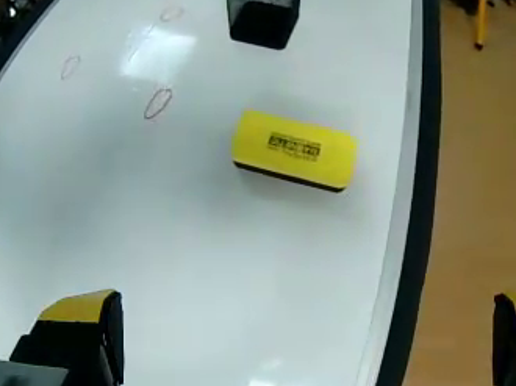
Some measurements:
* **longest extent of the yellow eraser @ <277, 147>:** 4.3 in
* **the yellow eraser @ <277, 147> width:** 2.1 in
